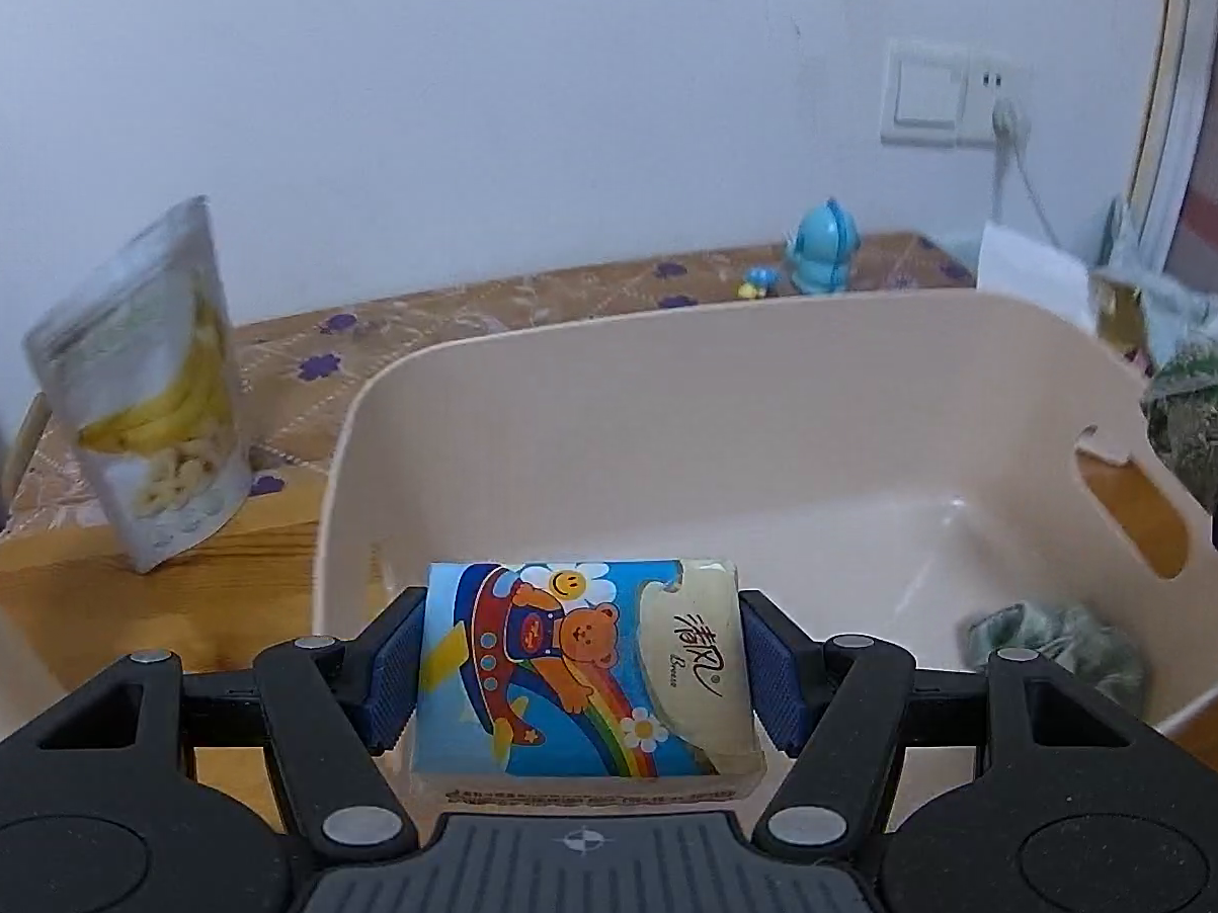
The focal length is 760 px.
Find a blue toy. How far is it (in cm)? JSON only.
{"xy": [820, 254], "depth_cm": 51.4}
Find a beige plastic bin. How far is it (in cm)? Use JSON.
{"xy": [877, 454], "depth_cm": 33.9}
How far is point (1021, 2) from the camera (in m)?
0.52
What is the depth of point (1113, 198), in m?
0.69
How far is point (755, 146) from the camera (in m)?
0.56
